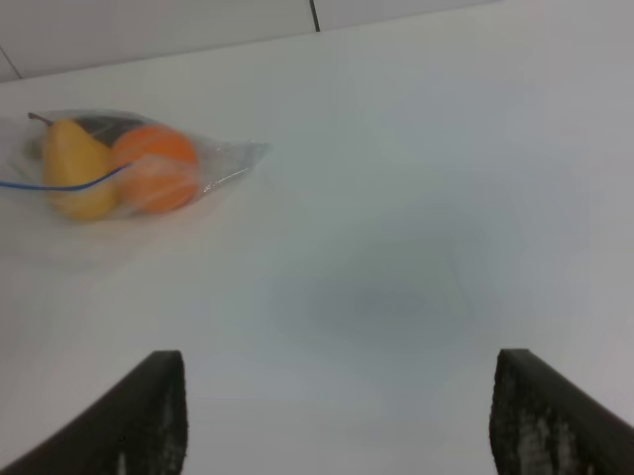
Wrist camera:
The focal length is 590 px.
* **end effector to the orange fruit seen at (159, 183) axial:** 39.4 centimeters.
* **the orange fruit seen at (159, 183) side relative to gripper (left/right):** Left.
